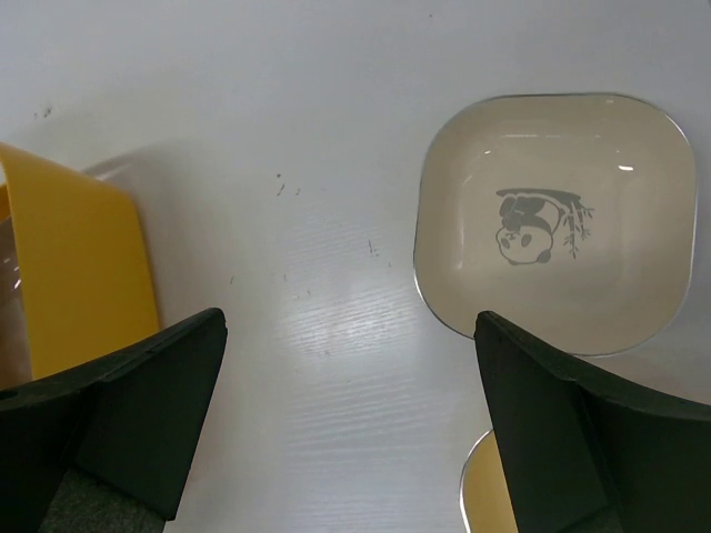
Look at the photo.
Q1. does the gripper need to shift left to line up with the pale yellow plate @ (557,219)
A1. no

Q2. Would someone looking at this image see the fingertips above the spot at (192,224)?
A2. no

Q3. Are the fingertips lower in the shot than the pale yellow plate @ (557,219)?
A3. yes

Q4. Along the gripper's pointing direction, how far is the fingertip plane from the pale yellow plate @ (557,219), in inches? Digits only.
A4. 4.5

